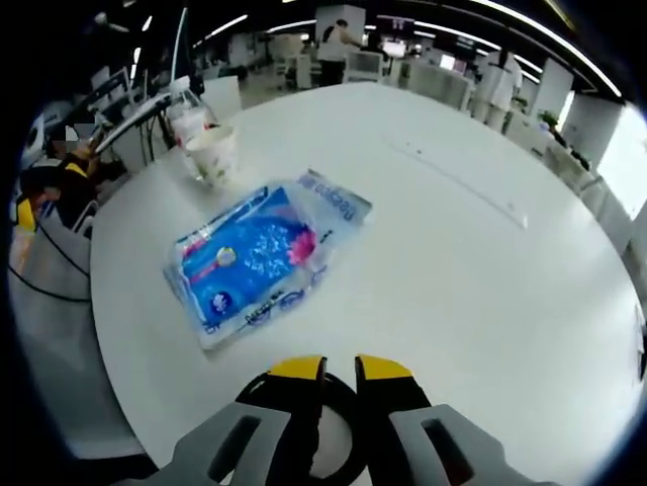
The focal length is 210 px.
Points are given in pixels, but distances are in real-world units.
Distance from the point at (447,111) to the point at (256,138)?
approx. 68.6 centimetres

Which one is closer to the lens, the point at (406,228) or the point at (256,138), in this image?
the point at (406,228)

Need depth of the point at (492,228) from the camera.
approx. 24.9 centimetres

